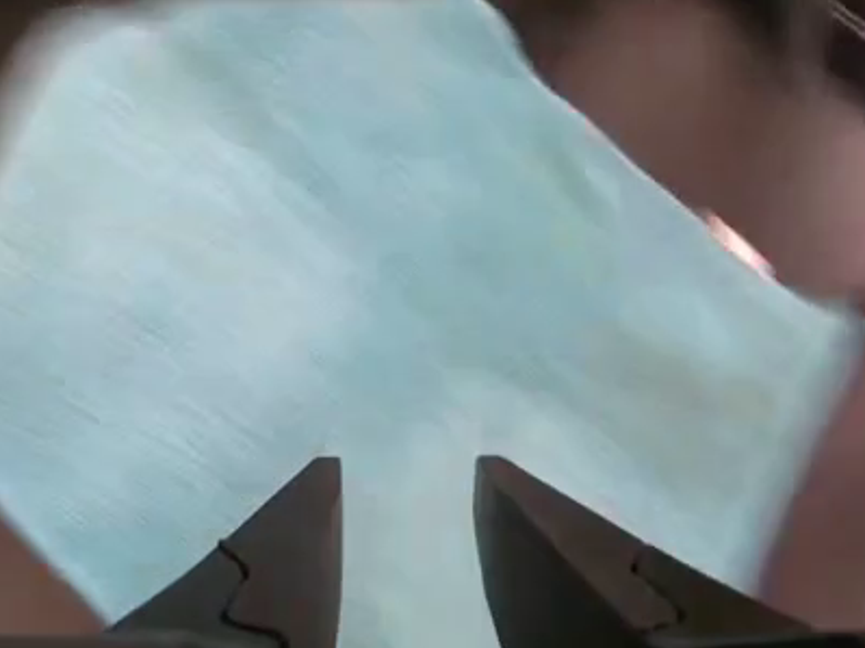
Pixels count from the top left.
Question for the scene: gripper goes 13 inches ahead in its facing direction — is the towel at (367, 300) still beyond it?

No.

